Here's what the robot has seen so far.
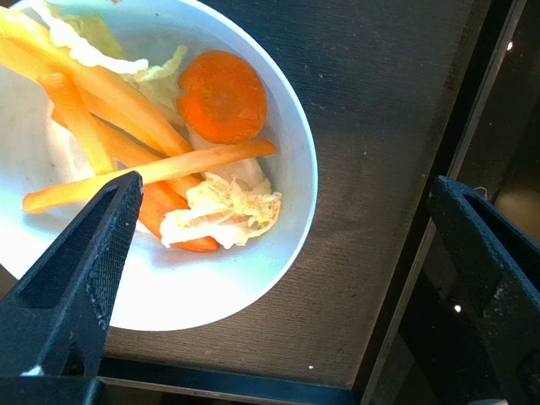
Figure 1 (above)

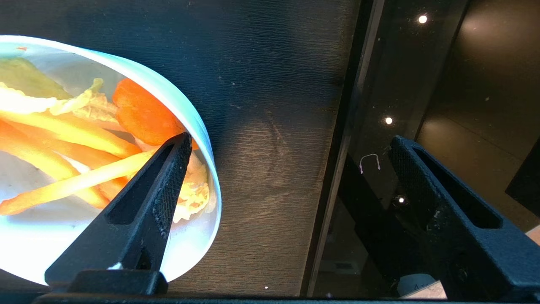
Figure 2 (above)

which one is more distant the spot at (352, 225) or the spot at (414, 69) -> the spot at (352, 225)
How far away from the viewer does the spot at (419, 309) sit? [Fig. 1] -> roughly 0.214 m
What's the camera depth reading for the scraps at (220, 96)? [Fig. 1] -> roughly 0.140 m
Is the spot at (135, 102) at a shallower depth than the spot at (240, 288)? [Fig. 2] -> yes
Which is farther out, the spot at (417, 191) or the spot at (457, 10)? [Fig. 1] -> the spot at (417, 191)
